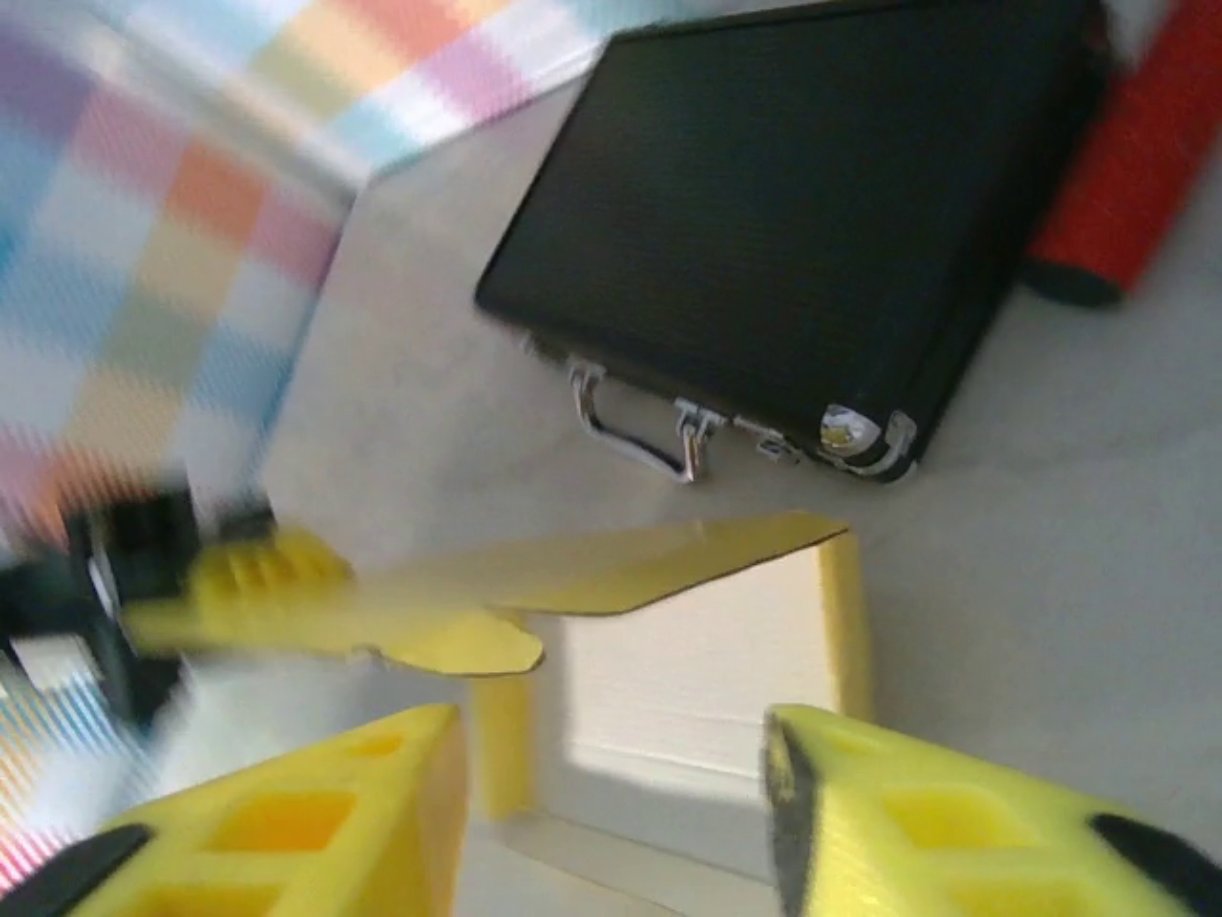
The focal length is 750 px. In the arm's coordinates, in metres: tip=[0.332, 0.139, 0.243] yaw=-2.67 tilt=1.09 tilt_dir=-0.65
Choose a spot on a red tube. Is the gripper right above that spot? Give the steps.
Red tube: at (1142, 157)
Going straight down, the gripper lands at: (1050, 801)
Gap right in the image ≈ 0.089 m
Gap up in the image ≈ 0.206 m
Image right, in the arm's axes = (cos(yaw), sin(yaw)) = (cos(-2.67), sin(-2.67)) = (-0.891, -0.454)
Image up, in the arm's axes = (-sin(yaw), cos(yaw)) = (0.454, -0.891)
Move = gap right * image right + gap up * image up = 0.089 * (-0.891, -0.454) + 0.206 * (0.454, -0.891) = (0.014, -0.224) m
Goal = tip + move = (0.332, 0.139) + (0.014, -0.224) = (0.346, -0.085) m
Distance to move = sqrt(0.014^2 + (-0.224)^2) = 0.224 m
Lined up (within 0.02 m)? 0.224 >= 0.02, so no
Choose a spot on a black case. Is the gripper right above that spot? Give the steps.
Black case: at (774, 220)
Going straight down, the gripper lands at: (1050, 801)
Gap right in the image ≈ -0.038 m
Gap up in the image ≈ 0.234 m
Image right, in the arm's axes = (cos(yaw), sin(yaw)) = (cos(-2.67), sin(-2.67)) = (-0.891, -0.454)
Image up, in the arm's axes = (-sin(yaw), cos(yaw)) = (0.454, -0.891)
Move = gap right * image right + gap up * image up = -0.038 * (-0.891, -0.454) + 0.234 * (0.454, -0.891) = (0.140, -0.191) m
Goal = tip + move = (0.332, 0.139) + (0.140, -0.191) = (0.472, -0.052) m
Distance to move = sqrt(0.140^2 + (-0.191)^2) = 0.237 m
Lined up (within 0.02 m)? 0.237 >= 0.02, so no
